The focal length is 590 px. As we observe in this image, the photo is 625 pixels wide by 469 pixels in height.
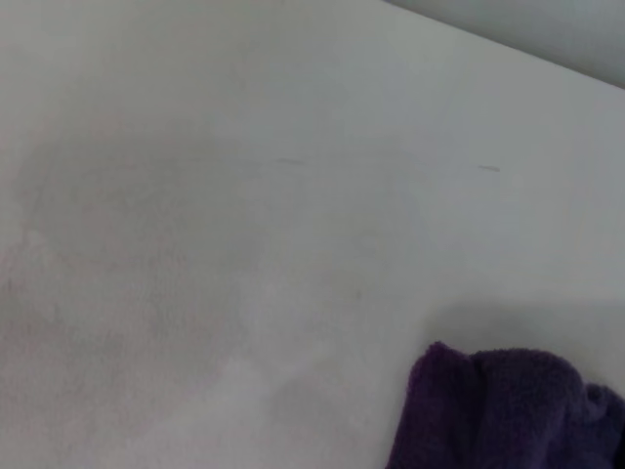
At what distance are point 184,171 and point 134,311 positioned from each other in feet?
0.203

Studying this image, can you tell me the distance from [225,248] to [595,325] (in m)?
0.158

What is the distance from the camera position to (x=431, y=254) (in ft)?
0.837

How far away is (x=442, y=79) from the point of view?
28.9 centimetres

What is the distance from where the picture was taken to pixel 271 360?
0.226 metres

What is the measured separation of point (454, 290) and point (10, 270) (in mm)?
176

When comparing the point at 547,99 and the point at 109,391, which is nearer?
the point at 109,391

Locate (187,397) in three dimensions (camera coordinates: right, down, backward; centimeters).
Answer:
(-4.8, 5.9, -21.7)

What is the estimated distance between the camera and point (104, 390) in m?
0.214

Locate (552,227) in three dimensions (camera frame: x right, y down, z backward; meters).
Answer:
(0.106, -0.004, -0.271)

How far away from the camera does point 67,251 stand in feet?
0.753

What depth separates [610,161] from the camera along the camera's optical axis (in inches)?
11.45

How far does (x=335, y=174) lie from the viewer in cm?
26.0

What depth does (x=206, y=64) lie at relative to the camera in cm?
26.9

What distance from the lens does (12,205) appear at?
233mm

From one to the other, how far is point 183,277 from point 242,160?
0.058 metres

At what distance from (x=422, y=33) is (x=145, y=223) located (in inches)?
6.49

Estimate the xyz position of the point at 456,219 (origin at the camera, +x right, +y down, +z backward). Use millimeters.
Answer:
(61, -7, -263)

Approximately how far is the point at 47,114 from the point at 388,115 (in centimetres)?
14.8
